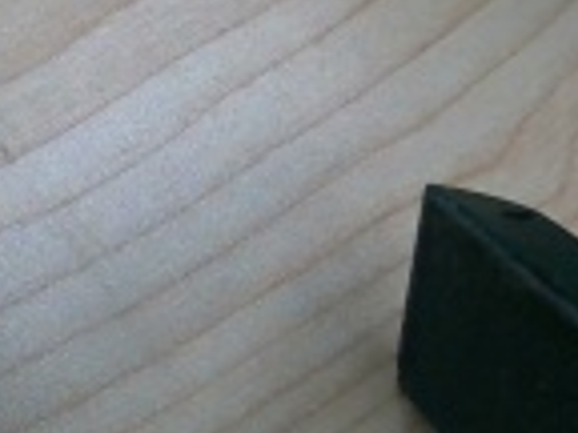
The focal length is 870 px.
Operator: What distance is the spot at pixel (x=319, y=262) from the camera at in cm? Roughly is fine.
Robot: 12 centimetres
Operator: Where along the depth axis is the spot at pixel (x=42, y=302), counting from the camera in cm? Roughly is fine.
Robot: 10 centimetres
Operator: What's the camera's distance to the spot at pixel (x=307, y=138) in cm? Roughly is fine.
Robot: 12 centimetres
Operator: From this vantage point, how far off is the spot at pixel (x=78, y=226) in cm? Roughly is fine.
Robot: 11 centimetres
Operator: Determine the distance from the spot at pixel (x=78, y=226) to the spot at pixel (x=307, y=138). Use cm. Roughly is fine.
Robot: 3 centimetres
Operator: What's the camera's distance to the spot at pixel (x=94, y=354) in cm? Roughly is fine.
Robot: 10 centimetres
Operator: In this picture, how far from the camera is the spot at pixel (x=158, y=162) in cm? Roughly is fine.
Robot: 12 centimetres
